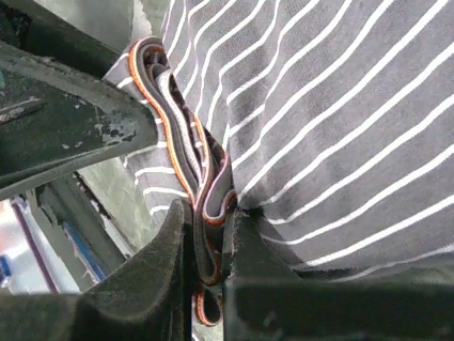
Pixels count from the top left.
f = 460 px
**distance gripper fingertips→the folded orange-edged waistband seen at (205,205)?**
approx. 1.7 centimetres

